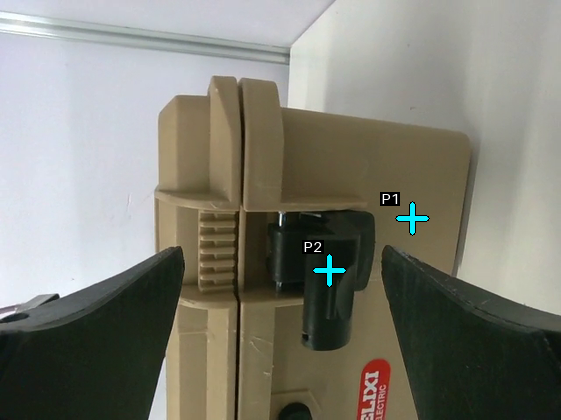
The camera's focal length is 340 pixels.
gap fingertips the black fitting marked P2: 2.3 cm
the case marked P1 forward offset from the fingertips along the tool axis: 6.2 cm
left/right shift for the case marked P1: right 8.8 cm
